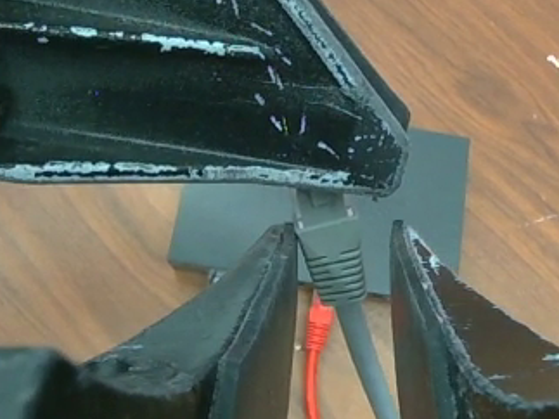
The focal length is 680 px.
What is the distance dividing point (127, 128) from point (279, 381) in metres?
0.05

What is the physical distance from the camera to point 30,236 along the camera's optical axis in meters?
0.41

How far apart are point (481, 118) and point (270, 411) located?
0.35 meters

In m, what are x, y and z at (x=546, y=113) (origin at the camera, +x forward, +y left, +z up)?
(0.423, -0.173, 0.062)

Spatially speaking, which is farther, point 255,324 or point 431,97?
point 431,97

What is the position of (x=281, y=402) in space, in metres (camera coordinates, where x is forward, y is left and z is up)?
(0.123, -0.001, -0.034)

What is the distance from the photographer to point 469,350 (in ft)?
0.27

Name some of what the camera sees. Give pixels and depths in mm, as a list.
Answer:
- grey plug (334, 238): 141 mm

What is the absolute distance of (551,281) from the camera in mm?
395

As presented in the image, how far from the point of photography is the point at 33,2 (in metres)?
0.10

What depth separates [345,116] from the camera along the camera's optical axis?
4.70 inches

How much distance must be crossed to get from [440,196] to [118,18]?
0.993 ft

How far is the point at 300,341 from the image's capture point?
0.39 meters

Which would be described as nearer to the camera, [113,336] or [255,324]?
[255,324]

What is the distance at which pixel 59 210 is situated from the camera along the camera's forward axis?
0.41 m

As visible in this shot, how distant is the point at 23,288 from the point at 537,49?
13.81 inches

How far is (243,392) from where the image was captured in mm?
79

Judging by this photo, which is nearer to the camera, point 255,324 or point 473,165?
point 255,324
